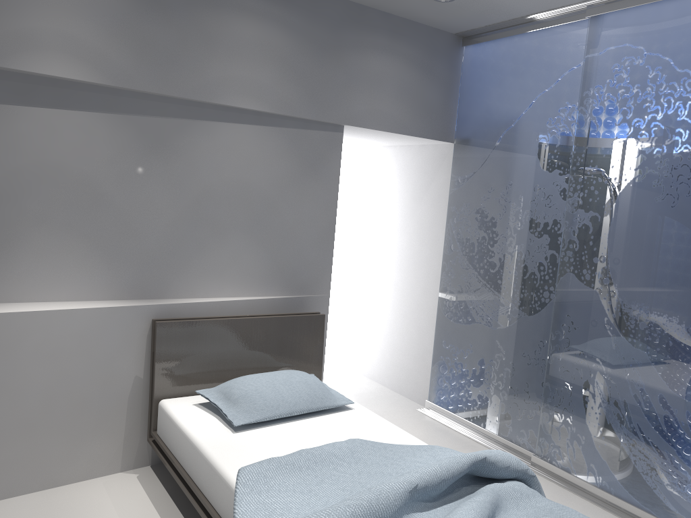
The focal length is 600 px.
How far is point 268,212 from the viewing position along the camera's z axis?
11.8ft

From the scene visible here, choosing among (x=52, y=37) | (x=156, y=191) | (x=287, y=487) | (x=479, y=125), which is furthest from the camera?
(x=479, y=125)

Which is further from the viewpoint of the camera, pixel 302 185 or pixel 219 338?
pixel 302 185

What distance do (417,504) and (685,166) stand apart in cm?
210

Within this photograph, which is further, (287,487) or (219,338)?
(219,338)

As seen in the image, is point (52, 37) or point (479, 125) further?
point (479, 125)

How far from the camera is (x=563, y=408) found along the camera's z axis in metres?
3.50

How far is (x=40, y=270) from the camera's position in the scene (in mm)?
2972

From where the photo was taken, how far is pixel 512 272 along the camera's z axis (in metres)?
3.86

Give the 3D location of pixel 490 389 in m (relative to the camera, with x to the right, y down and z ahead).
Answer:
(0.97, 0.87, 4.01)

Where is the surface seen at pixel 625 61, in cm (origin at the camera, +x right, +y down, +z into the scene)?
(150, -106, 321)

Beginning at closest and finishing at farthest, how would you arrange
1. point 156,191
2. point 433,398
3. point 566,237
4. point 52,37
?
point 52,37 < point 156,191 < point 566,237 < point 433,398

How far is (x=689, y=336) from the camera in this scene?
2912 mm

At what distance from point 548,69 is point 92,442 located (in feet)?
10.9

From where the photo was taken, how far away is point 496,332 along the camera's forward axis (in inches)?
156

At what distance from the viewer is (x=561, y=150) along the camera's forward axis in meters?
3.56

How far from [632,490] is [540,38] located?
266 centimetres

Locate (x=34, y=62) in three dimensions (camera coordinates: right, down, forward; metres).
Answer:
(-1.44, -0.91, 2.76)

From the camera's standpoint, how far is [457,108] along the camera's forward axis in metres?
4.29

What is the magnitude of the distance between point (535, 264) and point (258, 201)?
68.7 inches

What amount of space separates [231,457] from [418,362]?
2.38 meters

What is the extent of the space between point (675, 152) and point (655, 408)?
130cm

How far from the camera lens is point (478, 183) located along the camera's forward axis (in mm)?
4117
